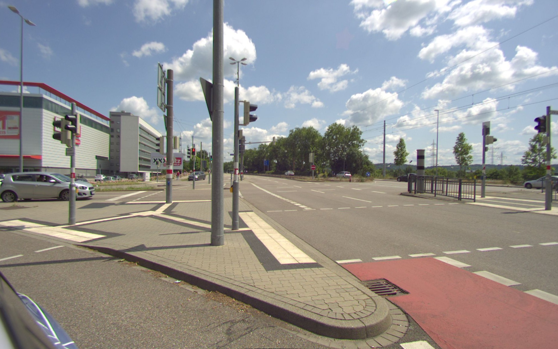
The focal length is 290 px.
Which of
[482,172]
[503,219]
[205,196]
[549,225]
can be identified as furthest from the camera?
[205,196]

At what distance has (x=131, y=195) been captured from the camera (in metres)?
18.8

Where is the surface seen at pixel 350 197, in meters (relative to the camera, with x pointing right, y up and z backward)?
(4.19, -1.28, -16.11)

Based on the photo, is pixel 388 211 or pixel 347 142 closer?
pixel 388 211

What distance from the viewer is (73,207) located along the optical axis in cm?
1238

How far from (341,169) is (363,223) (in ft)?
233

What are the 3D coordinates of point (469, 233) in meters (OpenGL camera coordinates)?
(4.42, -1.32, -6.59)

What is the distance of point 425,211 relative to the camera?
10098mm

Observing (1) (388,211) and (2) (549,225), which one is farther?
(1) (388,211)

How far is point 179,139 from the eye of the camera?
14150 millimetres

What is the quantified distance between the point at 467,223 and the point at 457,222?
0.25m

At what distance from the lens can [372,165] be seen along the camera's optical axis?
7662 cm

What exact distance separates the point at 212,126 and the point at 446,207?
983cm

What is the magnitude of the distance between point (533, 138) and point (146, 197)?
46079 millimetres

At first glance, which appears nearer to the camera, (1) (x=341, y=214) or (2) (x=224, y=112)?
(2) (x=224, y=112)

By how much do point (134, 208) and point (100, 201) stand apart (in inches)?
152

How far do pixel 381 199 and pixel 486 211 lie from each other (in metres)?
4.90

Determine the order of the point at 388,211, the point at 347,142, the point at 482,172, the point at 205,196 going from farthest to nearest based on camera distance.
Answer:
1. the point at 347,142
2. the point at 205,196
3. the point at 482,172
4. the point at 388,211

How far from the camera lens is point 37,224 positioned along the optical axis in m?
8.89

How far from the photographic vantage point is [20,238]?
22.8 feet

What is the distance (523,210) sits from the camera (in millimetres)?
10082

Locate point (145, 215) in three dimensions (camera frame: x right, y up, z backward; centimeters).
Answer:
(-472, -149, -1059)

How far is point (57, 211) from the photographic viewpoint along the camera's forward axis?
1140 centimetres
